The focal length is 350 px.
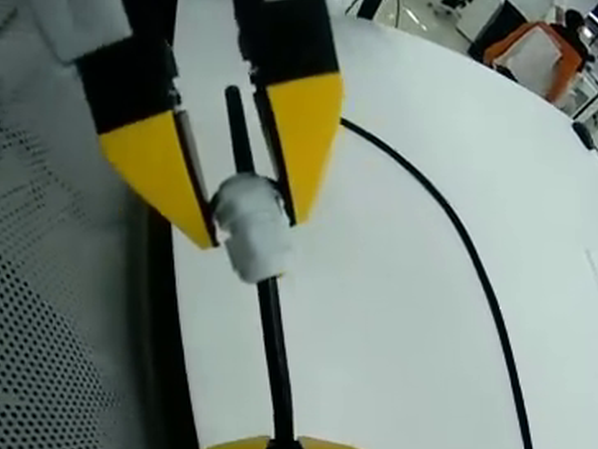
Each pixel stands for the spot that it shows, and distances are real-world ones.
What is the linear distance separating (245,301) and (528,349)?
0.856 ft

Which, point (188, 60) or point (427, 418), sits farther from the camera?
point (188, 60)

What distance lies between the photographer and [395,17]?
277.1 centimetres

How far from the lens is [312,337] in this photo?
0.654 ft

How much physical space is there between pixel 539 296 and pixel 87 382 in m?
0.40

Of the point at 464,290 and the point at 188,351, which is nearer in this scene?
the point at 188,351

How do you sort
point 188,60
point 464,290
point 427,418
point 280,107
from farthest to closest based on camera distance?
point 188,60 → point 464,290 → point 427,418 → point 280,107

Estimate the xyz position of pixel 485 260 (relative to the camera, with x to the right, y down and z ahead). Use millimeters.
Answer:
(173, 27, 289)

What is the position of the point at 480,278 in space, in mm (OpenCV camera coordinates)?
(161, 42, 274)

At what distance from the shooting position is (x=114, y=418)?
5.57 inches

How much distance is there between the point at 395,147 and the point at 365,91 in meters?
0.09

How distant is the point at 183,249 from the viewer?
7.91 inches

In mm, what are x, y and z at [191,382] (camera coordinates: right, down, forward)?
(-57, 82, 164)

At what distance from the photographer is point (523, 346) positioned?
0.26 metres

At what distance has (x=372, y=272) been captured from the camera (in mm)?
238

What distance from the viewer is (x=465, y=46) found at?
3134 millimetres

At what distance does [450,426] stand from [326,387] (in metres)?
0.10

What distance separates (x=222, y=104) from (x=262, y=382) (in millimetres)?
220

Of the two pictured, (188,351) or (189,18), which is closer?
(188,351)

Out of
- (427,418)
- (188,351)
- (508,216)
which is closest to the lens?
(188,351)

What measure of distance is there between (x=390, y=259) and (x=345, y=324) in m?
0.07

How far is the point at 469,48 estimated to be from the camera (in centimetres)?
309.6

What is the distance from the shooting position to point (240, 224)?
9.6cm
